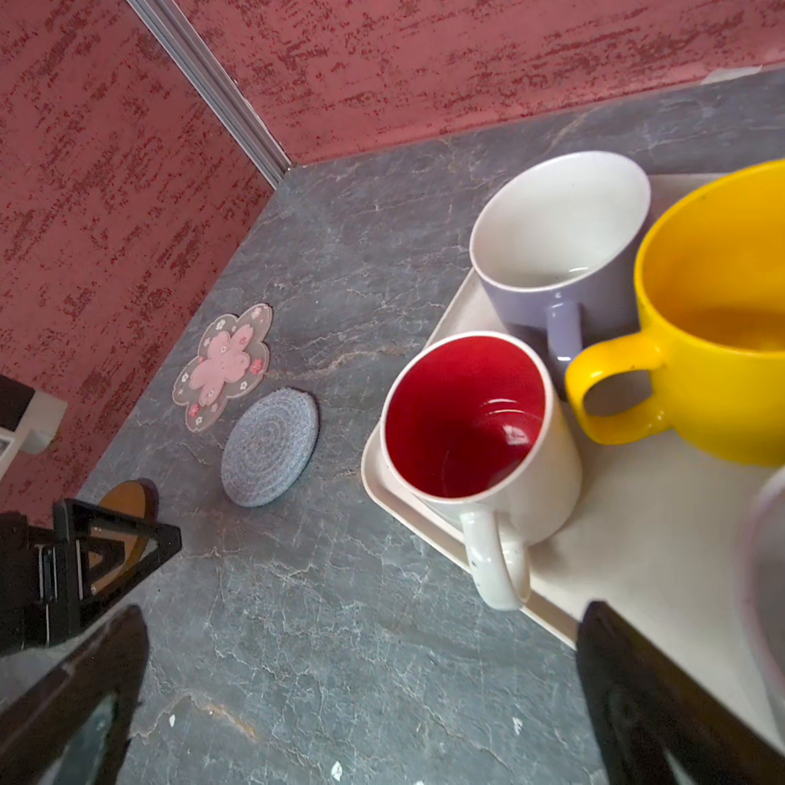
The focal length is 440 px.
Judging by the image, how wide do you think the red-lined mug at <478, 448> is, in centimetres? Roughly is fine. It measures about 7 cm.
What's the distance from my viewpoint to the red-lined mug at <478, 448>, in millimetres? Maybe 268 mm.
